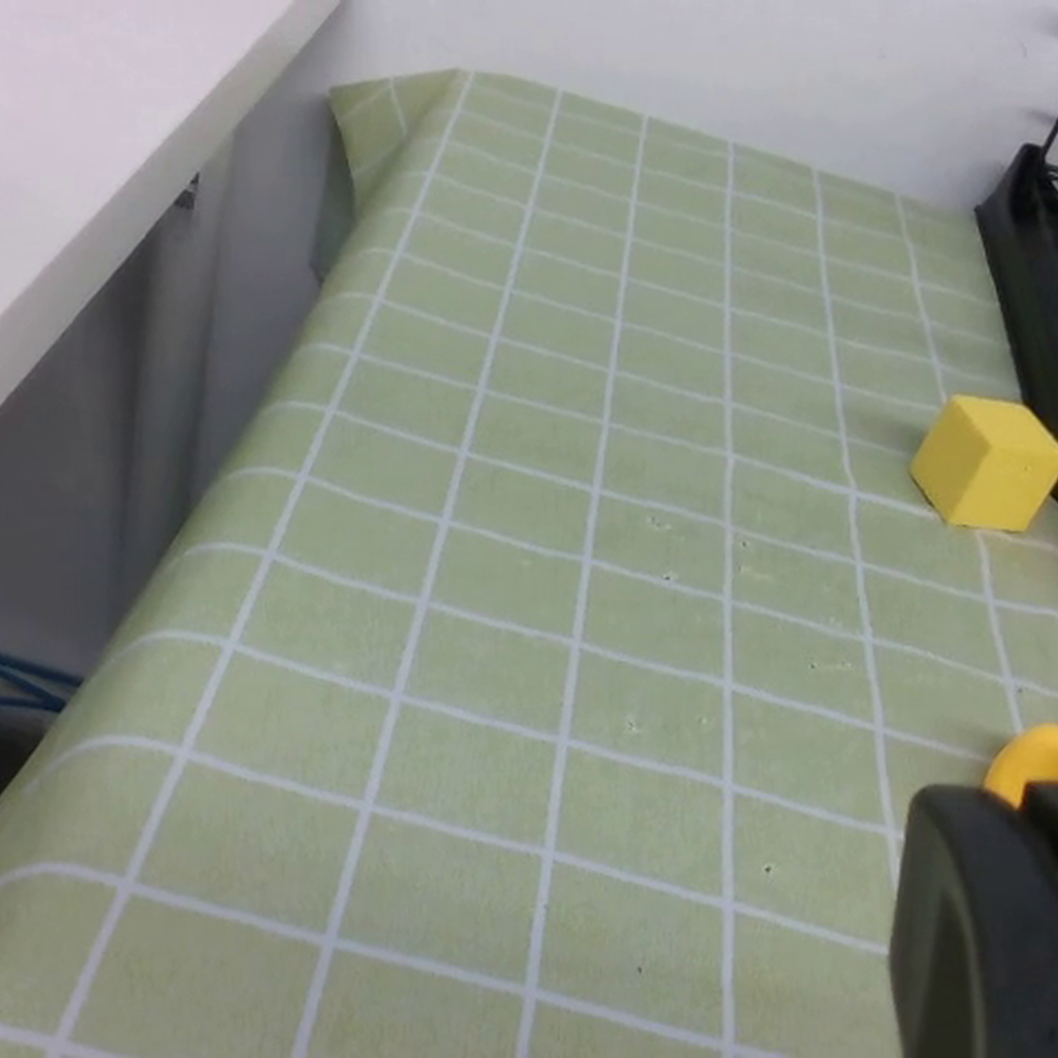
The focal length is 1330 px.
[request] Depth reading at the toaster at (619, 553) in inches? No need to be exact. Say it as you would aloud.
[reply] no toaster visible
[request] Locate the green checked worktop with one point.
[reply] (609, 594)
[request] Planning a pinch grasp: is the yellow cube narrower than the 0.8 inches finger gap?
[reply] no
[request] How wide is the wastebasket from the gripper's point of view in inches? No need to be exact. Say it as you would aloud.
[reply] no wastebasket in this image
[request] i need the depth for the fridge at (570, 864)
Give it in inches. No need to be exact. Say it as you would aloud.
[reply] not in the image
